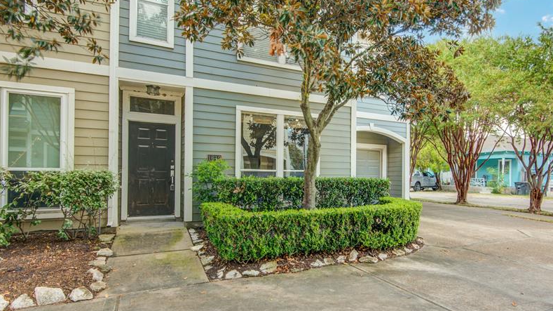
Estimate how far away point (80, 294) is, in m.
3.693
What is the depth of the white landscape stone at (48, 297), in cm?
360.0
